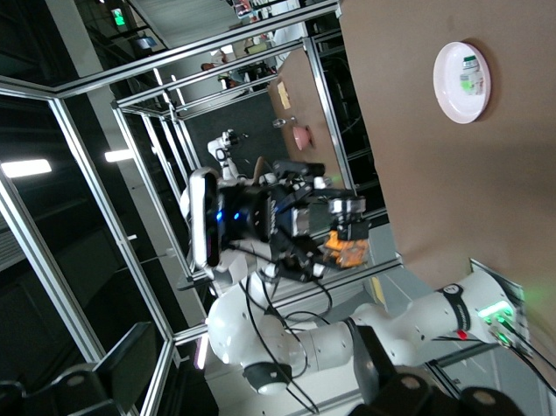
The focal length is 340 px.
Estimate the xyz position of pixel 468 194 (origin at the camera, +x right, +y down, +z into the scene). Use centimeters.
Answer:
(51.3, -3.7, 90.8)

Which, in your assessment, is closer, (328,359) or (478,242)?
(328,359)

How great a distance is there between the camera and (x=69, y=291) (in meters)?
0.960

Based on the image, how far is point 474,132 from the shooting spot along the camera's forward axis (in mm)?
802

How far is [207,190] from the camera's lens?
33.4cm

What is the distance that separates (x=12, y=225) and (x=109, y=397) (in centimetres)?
97.8

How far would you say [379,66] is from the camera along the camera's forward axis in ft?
3.831

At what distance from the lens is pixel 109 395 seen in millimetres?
111

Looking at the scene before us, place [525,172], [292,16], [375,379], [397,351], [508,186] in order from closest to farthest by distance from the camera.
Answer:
[375,379] < [525,172] < [508,186] < [397,351] < [292,16]

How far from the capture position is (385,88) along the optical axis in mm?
1177

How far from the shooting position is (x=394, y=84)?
1.105 m

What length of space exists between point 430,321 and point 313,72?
62.28 inches

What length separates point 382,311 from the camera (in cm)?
93.5

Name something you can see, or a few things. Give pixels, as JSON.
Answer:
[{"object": "switch", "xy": [345, 247]}]

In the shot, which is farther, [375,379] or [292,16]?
[292,16]

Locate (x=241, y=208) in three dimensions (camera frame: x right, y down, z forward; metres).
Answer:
(-0.038, 0.001, 0.351)

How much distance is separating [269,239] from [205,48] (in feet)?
3.913

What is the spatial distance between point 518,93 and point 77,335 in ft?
4.005
